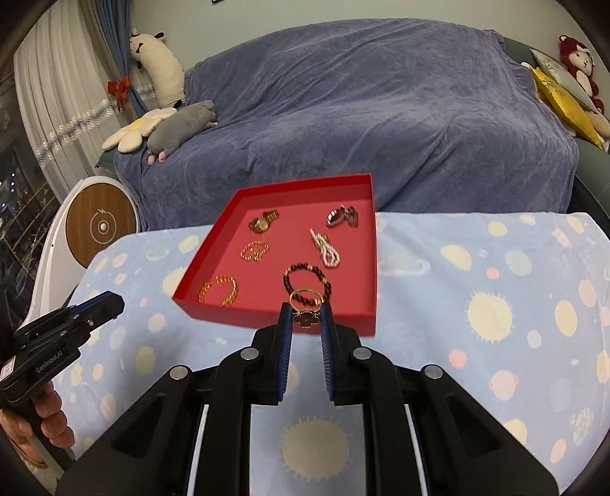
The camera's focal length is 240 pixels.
Comparing point x=300, y=419 with point x=477, y=158, the object at greater depth is point x=477, y=158.
In this image, the depth of point x=284, y=254 is roughly 33.7 cm.
The real-world distance between point x=300, y=419 and point x=213, y=177 is approximately 91.5 cm.
The range from the camera to point x=382, y=64 is 79.9 cm.
From the viewpoint of this photo, point x=188, y=184 is 92.5 cm away.
The estimated distance from point x=300, y=316 to point x=382, y=64 is 116.9 cm.
As far as I can tell, point x=213, y=177 is 88.2 cm from the camera.
Seen from the camera, point x=300, y=316 lies at a depth of 13.1 cm.
